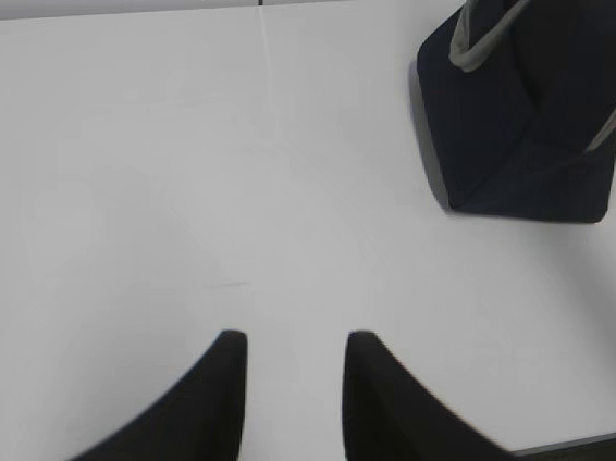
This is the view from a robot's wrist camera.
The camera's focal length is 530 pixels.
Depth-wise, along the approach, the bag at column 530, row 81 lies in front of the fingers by 12.7 in.
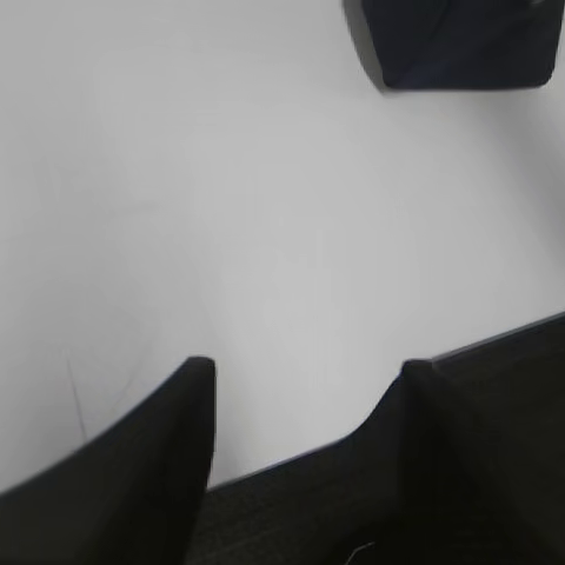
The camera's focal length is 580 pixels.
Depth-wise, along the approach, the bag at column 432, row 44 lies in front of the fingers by 13.9 in.
